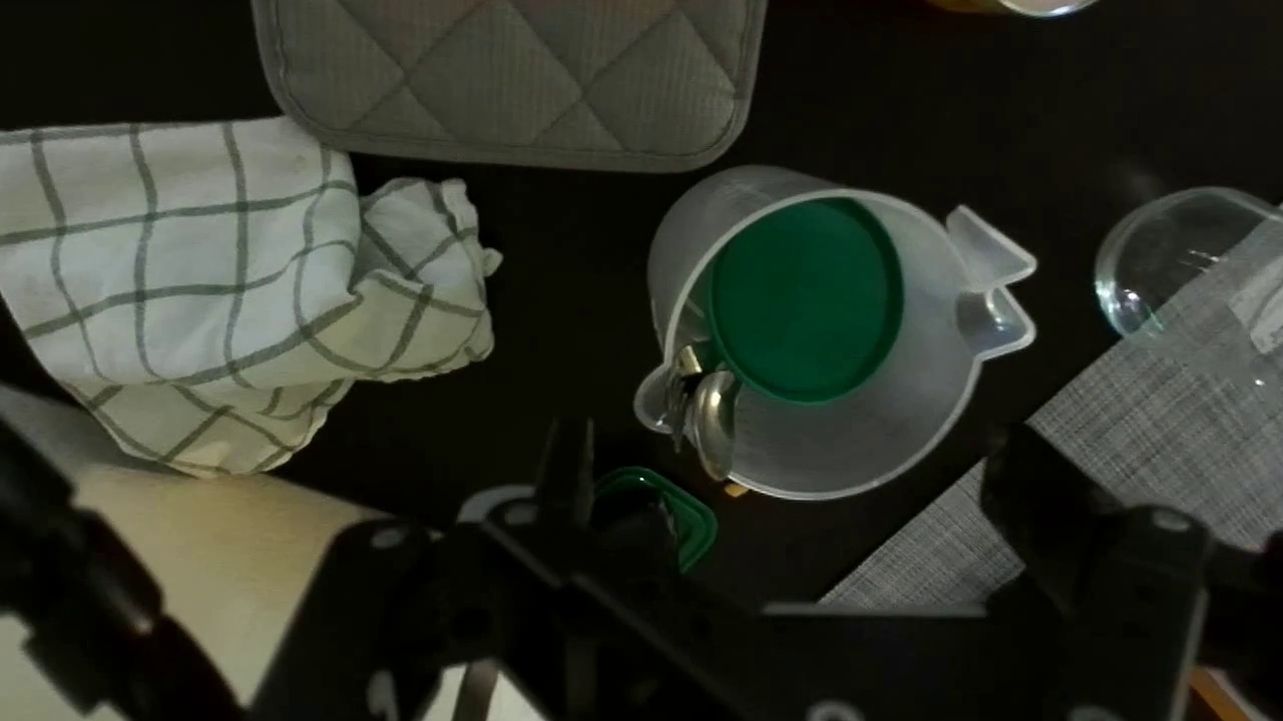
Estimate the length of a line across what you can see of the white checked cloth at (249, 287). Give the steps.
True size: about 16.9 cm
Edges: (243, 123), (257, 471)
Size in pixels = sqrt((257 - 243)^2 + (471 - 123)^2) = 348 px
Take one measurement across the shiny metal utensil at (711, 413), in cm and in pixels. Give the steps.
True size: about 4.0 cm
Edges: (707, 473), (715, 371)
Size in pixels = sqrt((715 - 707)^2 + (473 - 371)^2) = 102 px
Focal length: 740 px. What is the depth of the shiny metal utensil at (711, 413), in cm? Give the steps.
Distance = focal length * true size / size in pixels = 740 * 4.0 / 102 = 29.0 cm
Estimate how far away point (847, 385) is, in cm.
30.0
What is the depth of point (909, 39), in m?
0.354
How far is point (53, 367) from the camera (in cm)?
32.0
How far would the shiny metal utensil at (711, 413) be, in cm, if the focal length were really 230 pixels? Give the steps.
Distance = focal length * true size / size in pixels = 230 * 4.0 / 102 = 9.0 cm
